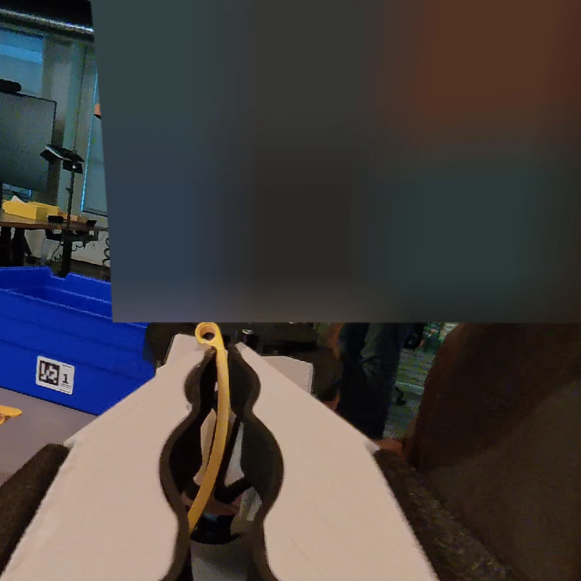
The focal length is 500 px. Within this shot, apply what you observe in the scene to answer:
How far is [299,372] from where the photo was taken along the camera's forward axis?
217 millimetres

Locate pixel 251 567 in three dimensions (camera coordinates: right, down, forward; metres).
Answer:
(-0.006, 0.042, 0.068)

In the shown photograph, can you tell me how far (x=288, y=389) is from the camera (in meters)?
0.11

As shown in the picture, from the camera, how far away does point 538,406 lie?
0.21 metres

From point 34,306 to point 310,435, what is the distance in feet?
1.42

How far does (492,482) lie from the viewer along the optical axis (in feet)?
0.72

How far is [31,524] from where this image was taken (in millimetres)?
69

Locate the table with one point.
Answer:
[15,427]

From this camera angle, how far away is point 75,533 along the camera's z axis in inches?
2.67

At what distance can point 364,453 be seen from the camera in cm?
9.3

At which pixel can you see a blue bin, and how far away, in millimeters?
(29, 329), 460 millimeters

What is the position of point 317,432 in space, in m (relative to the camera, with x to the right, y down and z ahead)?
(0.005, 0.029, 0.098)

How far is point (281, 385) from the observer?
0.11 meters
